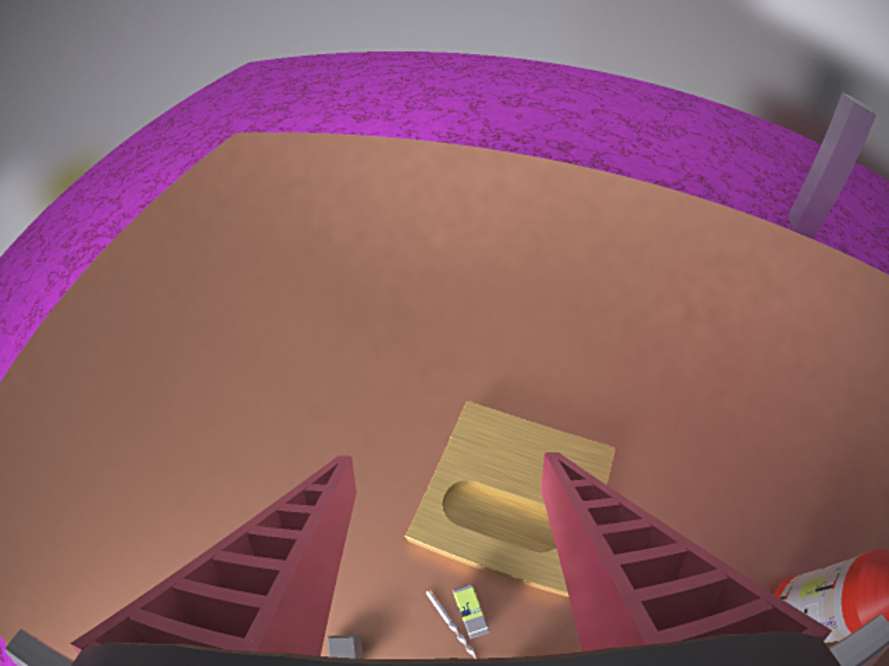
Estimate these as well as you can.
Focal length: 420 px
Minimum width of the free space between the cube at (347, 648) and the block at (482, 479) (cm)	9.0 cm
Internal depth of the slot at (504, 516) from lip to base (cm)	1.5 cm
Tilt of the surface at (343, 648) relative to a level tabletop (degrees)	0°
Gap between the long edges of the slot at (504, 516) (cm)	3.9 cm
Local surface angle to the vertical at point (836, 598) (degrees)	0°
